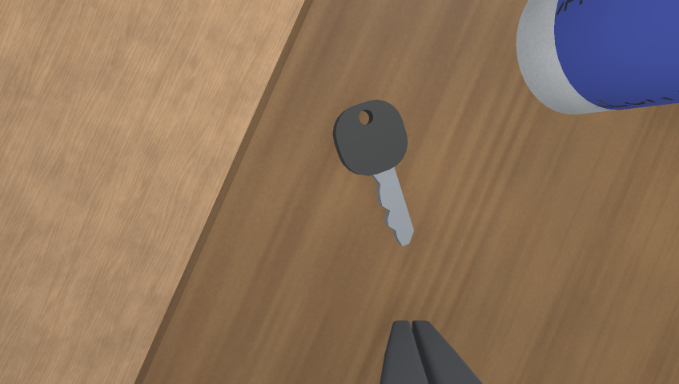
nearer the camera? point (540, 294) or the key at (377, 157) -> the key at (377, 157)
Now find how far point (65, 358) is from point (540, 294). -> about 83.9 cm
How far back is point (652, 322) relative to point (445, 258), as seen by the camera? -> about 2.2 cm
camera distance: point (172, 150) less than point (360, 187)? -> no
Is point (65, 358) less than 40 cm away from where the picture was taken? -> no
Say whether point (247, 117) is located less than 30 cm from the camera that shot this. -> no
